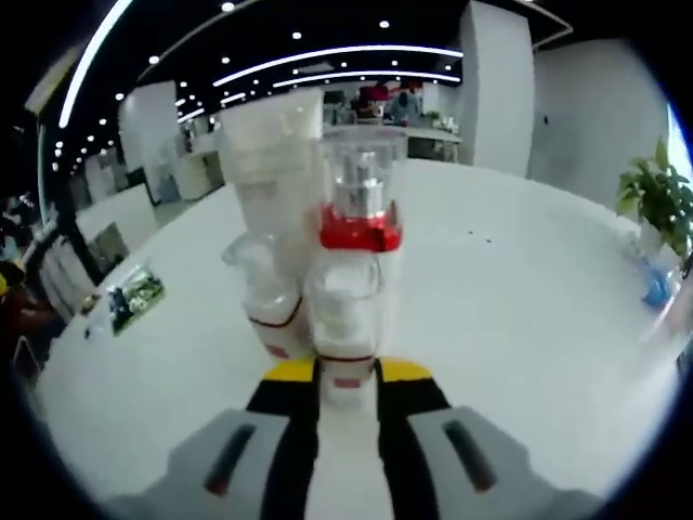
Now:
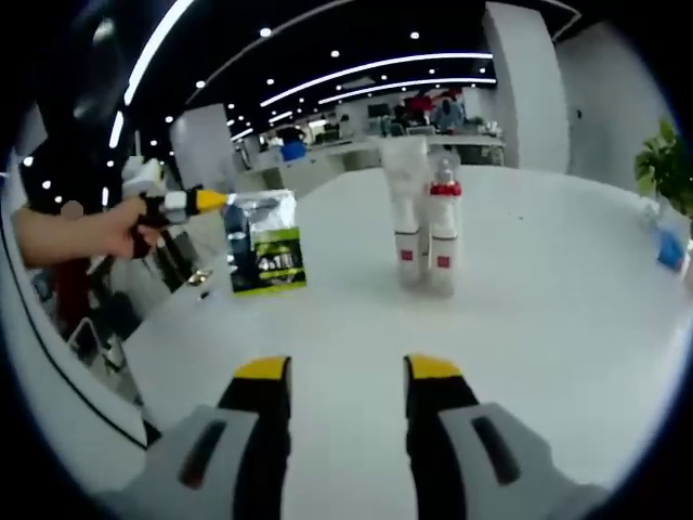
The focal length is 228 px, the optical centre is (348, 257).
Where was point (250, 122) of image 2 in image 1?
[201, 102]
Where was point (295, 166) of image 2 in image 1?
hidden
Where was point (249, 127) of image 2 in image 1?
[200, 107]
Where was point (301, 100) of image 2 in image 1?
[255, 82]
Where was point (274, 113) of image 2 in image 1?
[226, 93]
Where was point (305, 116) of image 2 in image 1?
[258, 99]
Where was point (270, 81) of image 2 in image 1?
[225, 60]
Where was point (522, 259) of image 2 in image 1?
[492, 322]
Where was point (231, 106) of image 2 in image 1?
[183, 84]
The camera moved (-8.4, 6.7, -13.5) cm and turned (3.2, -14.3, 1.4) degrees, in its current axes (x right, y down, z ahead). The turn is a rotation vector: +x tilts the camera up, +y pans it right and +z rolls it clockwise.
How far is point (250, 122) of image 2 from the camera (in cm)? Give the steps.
Match in image 1: (201, 102)
Lens distortion: too large to triangulate
Depth ≈ 438.8 cm
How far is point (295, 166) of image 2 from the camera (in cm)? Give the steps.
Match in image 1: hidden, so can't triangulate
Depth ≈ 276.6 cm
